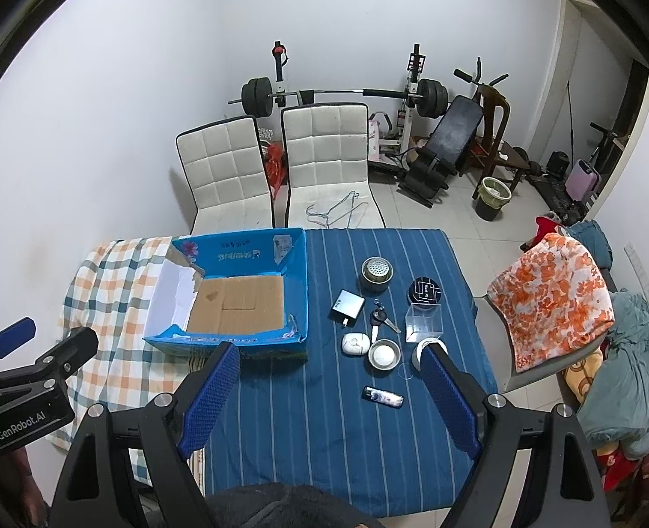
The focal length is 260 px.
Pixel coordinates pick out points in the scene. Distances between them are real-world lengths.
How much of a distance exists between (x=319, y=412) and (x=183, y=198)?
140.5 centimetres

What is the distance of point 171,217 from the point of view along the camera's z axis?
124.7 centimetres

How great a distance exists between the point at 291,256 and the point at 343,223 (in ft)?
1.937

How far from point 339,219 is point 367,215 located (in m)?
0.125

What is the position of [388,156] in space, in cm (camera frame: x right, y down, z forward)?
(55.4, -94.7, 214.1)

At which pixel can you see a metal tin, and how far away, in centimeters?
(376, 272), 56.7 centimeters

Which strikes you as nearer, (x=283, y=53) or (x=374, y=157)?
(x=283, y=53)

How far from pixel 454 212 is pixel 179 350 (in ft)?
6.329

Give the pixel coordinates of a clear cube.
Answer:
(423, 321)

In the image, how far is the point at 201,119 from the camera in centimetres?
144.6

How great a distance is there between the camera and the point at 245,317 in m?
0.564

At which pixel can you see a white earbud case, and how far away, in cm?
(355,343), 50.8 cm

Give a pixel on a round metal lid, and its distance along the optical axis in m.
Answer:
(384, 354), 0.491 m

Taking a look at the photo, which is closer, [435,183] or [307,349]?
[307,349]

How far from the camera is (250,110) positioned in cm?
162.1

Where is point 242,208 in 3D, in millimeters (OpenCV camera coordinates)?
(-405, -275, 1250)

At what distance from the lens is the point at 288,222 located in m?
1.156

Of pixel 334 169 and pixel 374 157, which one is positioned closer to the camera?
pixel 334 169

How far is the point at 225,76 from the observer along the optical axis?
5.396 ft

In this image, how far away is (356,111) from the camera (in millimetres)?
1047

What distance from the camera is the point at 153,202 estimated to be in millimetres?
1077

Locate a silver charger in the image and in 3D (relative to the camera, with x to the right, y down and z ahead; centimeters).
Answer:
(346, 306), at (4.7, 8.9, 54.9)

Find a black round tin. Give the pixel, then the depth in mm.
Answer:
(424, 291), 562 mm
